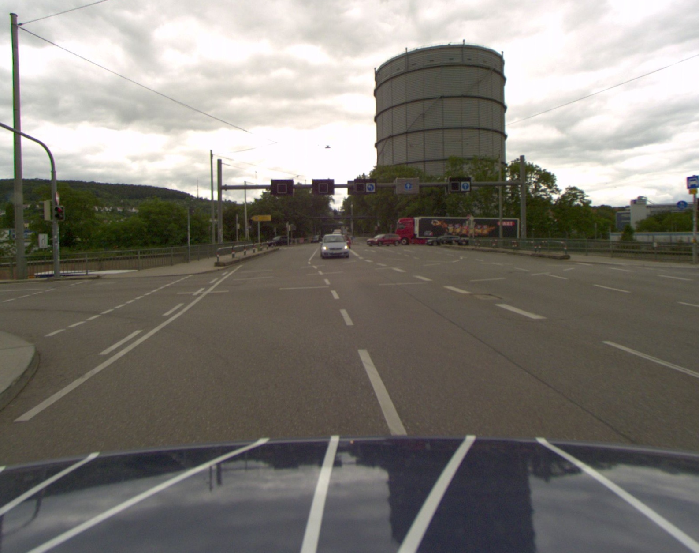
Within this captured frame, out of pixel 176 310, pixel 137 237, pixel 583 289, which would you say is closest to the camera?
pixel 176 310

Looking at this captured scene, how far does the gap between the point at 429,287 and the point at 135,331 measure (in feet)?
26.9

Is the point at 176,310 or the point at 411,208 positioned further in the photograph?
the point at 411,208

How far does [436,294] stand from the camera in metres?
11.0

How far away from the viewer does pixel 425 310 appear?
28.9 ft

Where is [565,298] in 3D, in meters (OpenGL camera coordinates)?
(5.28, -0.49, -10.17)

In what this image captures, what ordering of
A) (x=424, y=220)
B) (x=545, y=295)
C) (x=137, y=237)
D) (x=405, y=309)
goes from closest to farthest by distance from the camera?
(x=405, y=309)
(x=545, y=295)
(x=424, y=220)
(x=137, y=237)

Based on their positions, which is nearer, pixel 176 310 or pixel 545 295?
pixel 176 310

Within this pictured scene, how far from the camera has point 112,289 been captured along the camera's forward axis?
561 inches

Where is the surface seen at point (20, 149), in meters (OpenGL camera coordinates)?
(-14.52, 5.57, -16.66)

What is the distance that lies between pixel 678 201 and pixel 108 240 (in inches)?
2558

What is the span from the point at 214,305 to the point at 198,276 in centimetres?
857

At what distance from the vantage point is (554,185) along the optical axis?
61.7 metres

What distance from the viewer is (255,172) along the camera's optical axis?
32.1m

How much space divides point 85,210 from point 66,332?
228ft

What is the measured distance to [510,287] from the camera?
484 inches

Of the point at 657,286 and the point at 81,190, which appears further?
the point at 81,190

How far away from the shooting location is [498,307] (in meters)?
8.87

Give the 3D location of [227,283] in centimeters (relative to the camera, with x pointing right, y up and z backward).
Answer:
(-459, -22, -1493)

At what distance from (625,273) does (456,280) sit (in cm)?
725

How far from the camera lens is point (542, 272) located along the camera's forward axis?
16378 mm

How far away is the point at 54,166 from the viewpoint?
54.9 feet

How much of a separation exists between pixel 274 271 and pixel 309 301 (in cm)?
897
